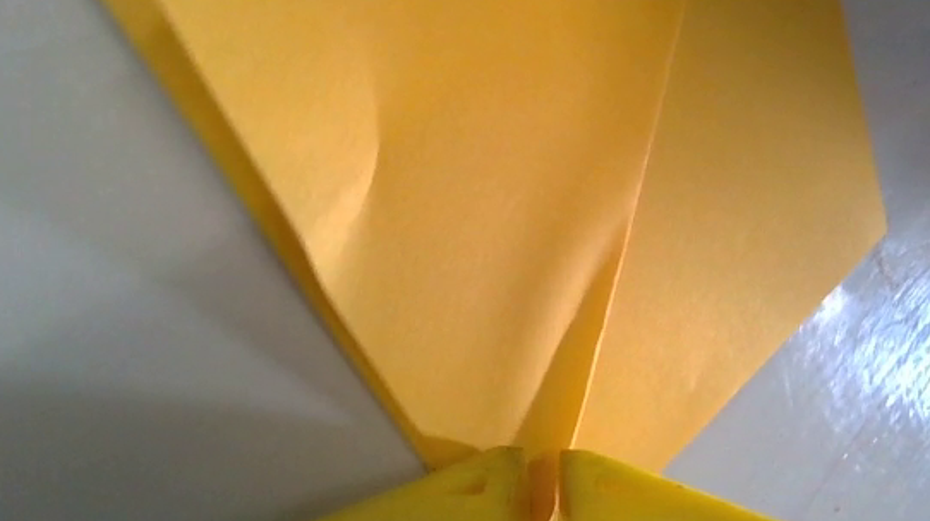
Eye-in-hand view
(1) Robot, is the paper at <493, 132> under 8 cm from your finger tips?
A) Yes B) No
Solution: A)
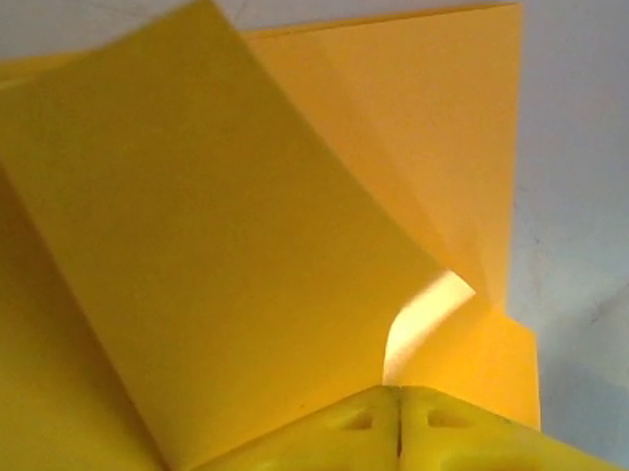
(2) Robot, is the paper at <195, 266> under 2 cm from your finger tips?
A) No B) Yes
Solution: A)
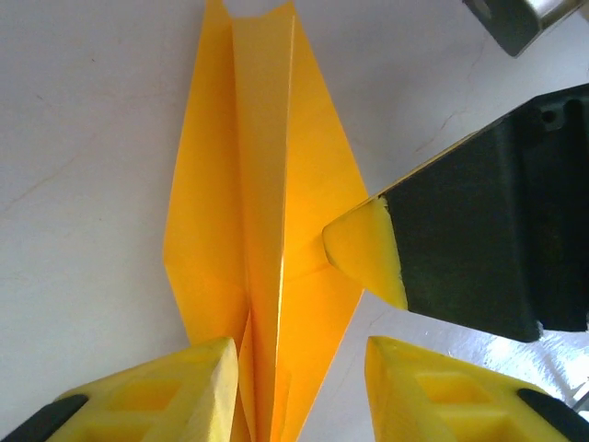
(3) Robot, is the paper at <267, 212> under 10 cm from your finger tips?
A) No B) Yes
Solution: B)
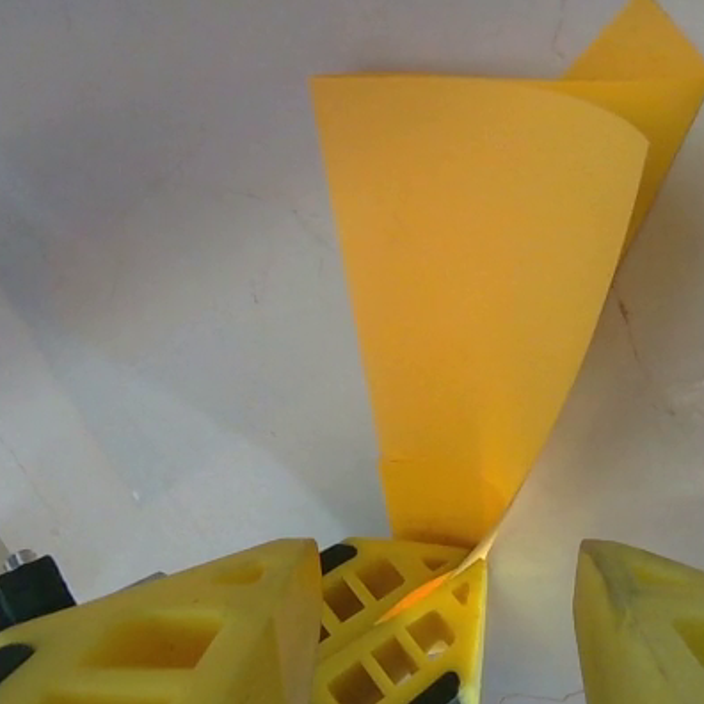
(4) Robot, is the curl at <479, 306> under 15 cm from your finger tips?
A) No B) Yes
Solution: B)
